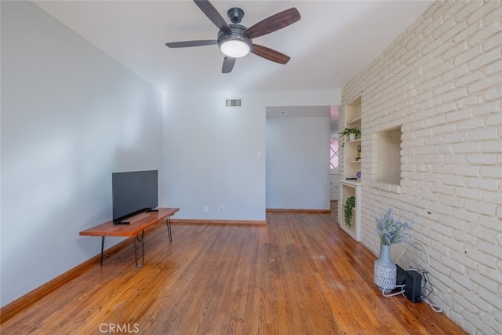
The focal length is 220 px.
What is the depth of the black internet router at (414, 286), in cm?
186.7
